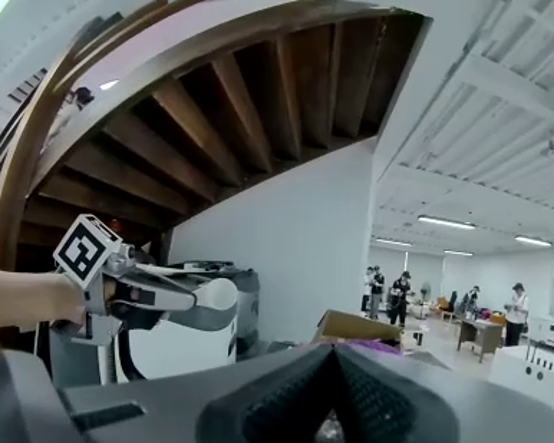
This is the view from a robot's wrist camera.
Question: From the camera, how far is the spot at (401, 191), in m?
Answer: 3.13

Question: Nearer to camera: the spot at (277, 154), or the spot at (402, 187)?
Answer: spot at (277, 154)

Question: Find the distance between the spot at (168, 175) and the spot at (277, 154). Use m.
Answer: 0.90

